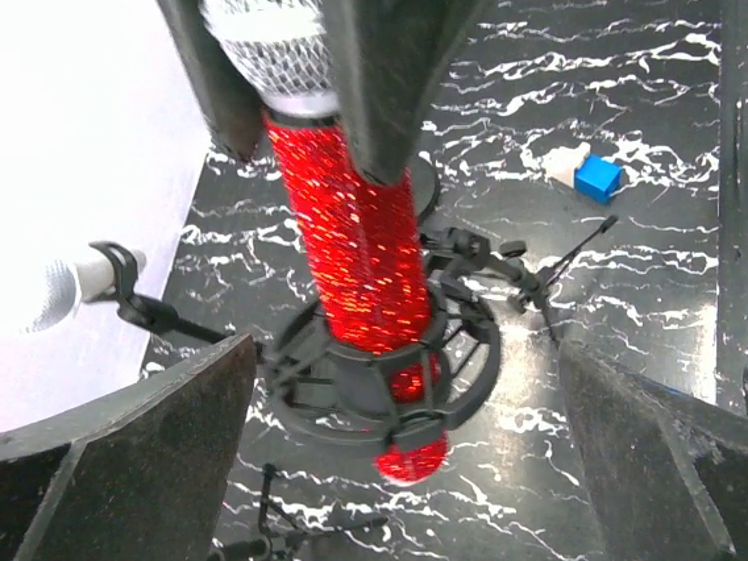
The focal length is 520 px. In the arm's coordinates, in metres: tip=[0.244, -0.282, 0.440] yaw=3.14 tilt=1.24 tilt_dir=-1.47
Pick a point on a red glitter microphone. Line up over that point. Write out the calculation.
Red glitter microphone: pixel (261, 9)
Going straight down, the gripper lands at: (425, 365)
Gap right in the image ≈ -0.011 m
Gap up in the image ≈ 0.060 m
Image right, in the arm's axes = (cos(yaw), sin(yaw)) = (cos(3.14), sin(3.14)) = (-1.000, 0.002)
Image up, in the arm's axes = (-sin(yaw), cos(yaw)) = (-0.002, -1.000)
Move = gap right * image right + gap up * image up = -0.011 * (-1.000, 0.002) + 0.060 * (-0.002, -1.000) = (0.011, -0.060) m
New position = tip + move = (0.244, -0.282) + (0.011, -0.060) = (0.255, -0.342) m
Length of the move = sqrt(0.011^2 + (-0.060)^2) = 0.061 m
Lined up before moving (within 0.02 m)? 0.061 >= 0.02, so no
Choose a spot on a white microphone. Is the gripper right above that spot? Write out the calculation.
White microphone: pixel (45, 286)
Going straight down, the gripper lands at: (425, 365)
Gap right in the image ≈ -0.191 m
Gap up in the image ≈ 0.050 m
Image right, in the arm's axes = (cos(yaw), sin(yaw)) = (cos(3.14), sin(3.14)) = (-1.000, 0.002)
Image up, in the arm's axes = (-sin(yaw), cos(yaw)) = (-0.002, -1.000)
Move = gap right * image right + gap up * image up = -0.191 * (-1.000, 0.002) + 0.050 * (-0.002, -1.000) = (0.191, -0.050) m
New position = tip + move = (0.244, -0.282) + (0.191, -0.050) = (0.435, -0.332) m
Length of the move = sqrt(0.191^2 + (-0.050)^2) = 0.197 m
Lined up (within 0.02 m)? 0.197 >= 0.02, so no
